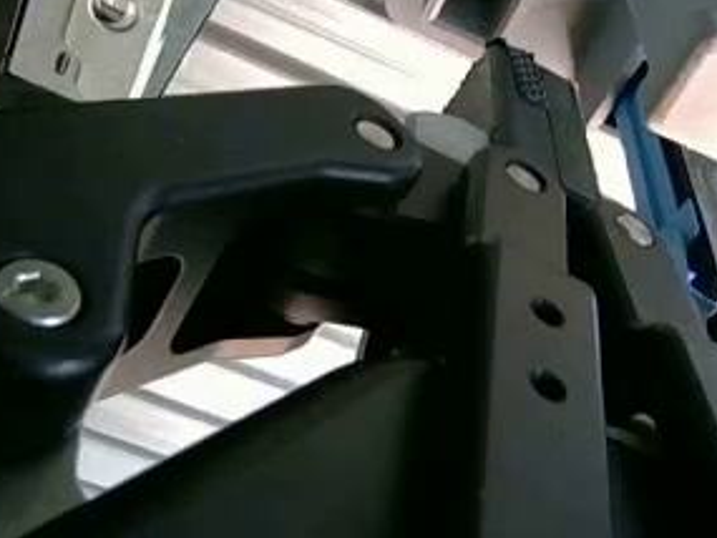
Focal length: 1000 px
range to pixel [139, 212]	8.7 centimetres.
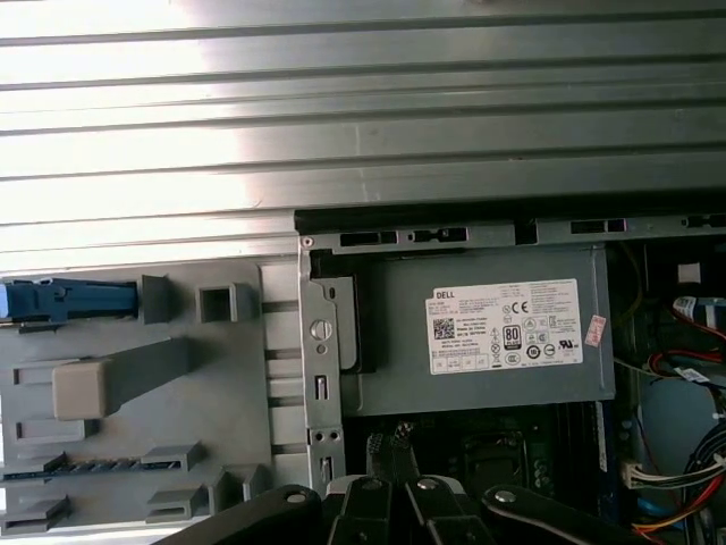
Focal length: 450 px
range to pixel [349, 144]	38.4 centimetres.
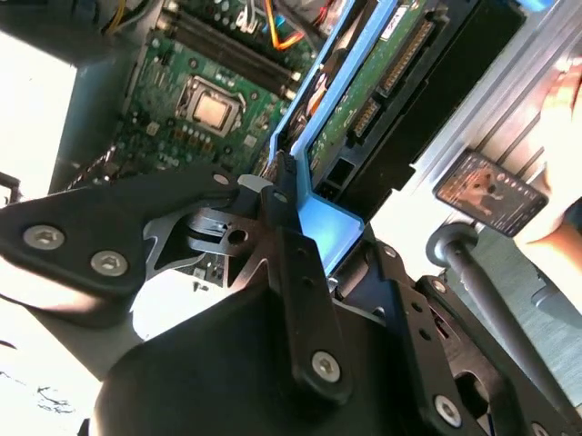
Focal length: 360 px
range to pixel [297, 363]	6.2 centimetres.
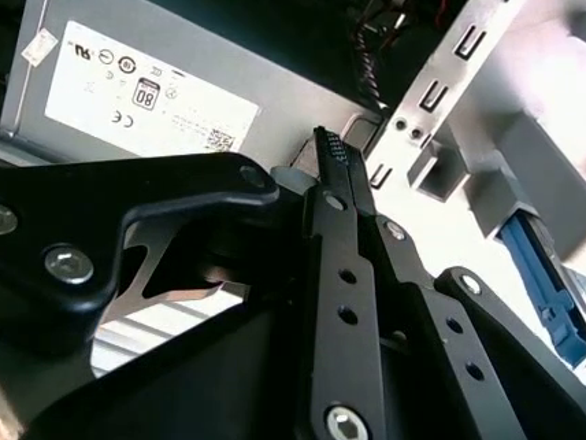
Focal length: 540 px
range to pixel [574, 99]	36.2 centimetres.
